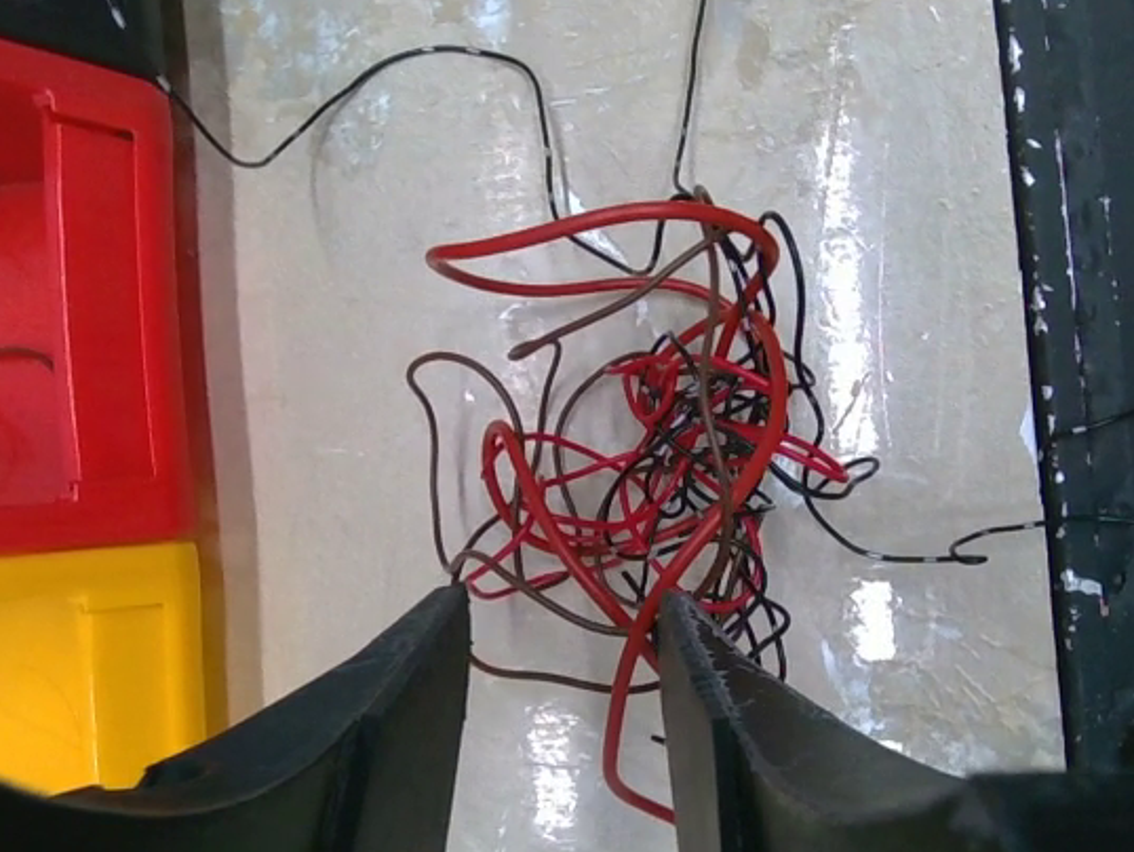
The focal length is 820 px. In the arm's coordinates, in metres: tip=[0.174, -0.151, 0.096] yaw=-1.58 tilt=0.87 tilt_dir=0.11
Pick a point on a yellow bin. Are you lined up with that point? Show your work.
Yellow bin: at (53, 703)
Where the gripper would land if it went straight down: (616, 570)
Gap right in the picture ~ -0.171 m
Gap up in the picture ~ -0.042 m
Picture right, in the arm's axes = (cos(yaw), sin(yaw)) = (cos(-1.58), sin(-1.58)) = (-0.009, -1.000)
Picture up, in the arm's axes = (-sin(yaw), cos(yaw)) = (1.000, -0.009)
Move = gap right * picture right + gap up * picture up = -0.171 * (-0.009, -1.000) + (-0.042) * (1.000, -0.009) = (-0.040, 0.171) m
New position = tip + move = (0.174, -0.151) + (-0.040, 0.171) = (0.134, 0.020) m
Distance to move = sqrt((-0.040)**2 + 0.171**2) = 0.176 m
Lined up (within 0.02 m)? 0.176 >= 0.02, so no
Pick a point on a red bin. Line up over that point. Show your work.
Red bin: at (49, 173)
Where the gripper would land if it went straight down: (616, 570)
Gap right in the picture ~ -0.135 m
Gap up in the picture ~ 0.101 m
Picture right, in the arm's axes = (cos(yaw), sin(yaw)) = (cos(-1.58), sin(-1.58)) = (-0.009, -1.000)
Picture up, in the arm's axes = (-sin(yaw), cos(yaw)) = (1.000, -0.009)
Move = gap right * picture right + gap up * picture up = -0.135 * (-0.009, -1.000) + 0.101 * (1.000, -0.009) = (0.102, 0.134) m
New position = tip + move = (0.174, -0.151) + (0.102, 0.134) = (0.276, -0.017) m
Distance to move = sqrt(0.102**2 + 0.134**2) = 0.168 m
Already lined up (within 0.02 m)? 0.168 >= 0.02, so no
